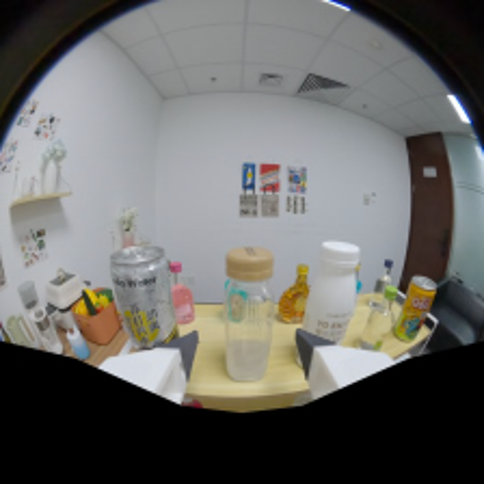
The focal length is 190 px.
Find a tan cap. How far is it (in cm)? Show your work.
Pixel: (247, 264)
Endpoints: (227, 263), (273, 263)
Size in pixels = 273 − 227 = 46 px
Physical size ≈ 3.4 cm
Distance = focal length × physical size / size in pixels = 190 × 3.4 / 46 = 14.0 cm
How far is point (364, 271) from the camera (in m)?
2.166
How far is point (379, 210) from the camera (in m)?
1.982
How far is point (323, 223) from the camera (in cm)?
200.2
